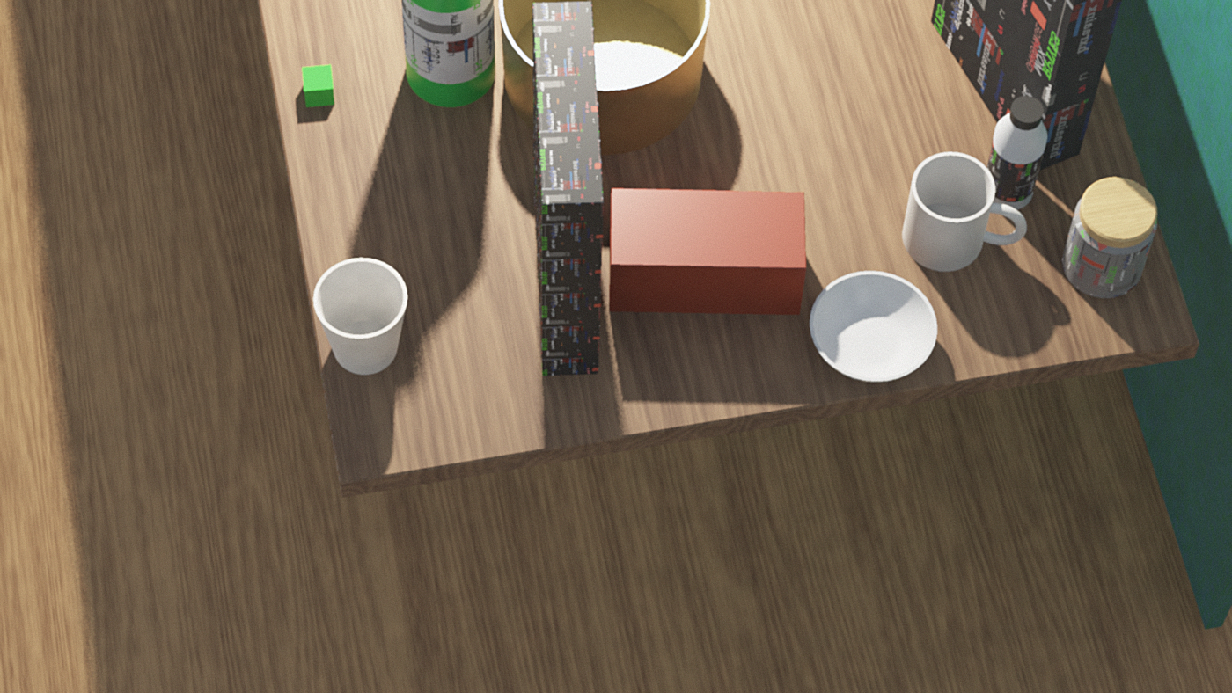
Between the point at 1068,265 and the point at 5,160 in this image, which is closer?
the point at 1068,265

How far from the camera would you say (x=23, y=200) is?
12.140ft

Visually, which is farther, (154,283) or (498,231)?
(154,283)

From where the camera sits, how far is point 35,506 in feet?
11.465

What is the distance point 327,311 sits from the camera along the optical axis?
9.134ft

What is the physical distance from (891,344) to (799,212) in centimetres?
15.2

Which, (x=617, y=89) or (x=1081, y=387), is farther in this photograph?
(x=1081, y=387)

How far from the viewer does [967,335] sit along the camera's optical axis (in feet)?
9.330

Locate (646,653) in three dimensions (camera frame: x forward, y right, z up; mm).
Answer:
(3418, 34, -346)

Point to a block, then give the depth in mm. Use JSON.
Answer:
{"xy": [318, 85], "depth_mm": 2936}

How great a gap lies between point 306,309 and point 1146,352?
3.852 feet

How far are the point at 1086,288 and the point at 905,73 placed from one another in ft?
0.979

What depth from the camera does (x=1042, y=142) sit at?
283.2cm

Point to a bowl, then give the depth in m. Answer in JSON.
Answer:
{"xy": [873, 326], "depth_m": 2.842}

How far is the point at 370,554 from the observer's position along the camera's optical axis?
11.392 ft

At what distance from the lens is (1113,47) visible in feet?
11.279

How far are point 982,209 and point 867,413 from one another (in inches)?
31.34

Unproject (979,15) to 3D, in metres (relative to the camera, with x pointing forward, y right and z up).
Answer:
(2.902, 0.347, 0.317)

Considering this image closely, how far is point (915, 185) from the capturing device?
2.844 meters
